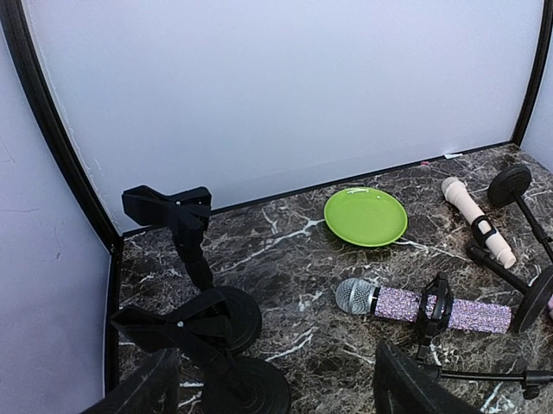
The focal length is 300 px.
### Need to know: does aligning with the stand near <183, 211> require a leftward move of the jaws?
yes

### how far forward must the claw go to be level with the stand near <183, 211>
(Unit: metres)
0.152

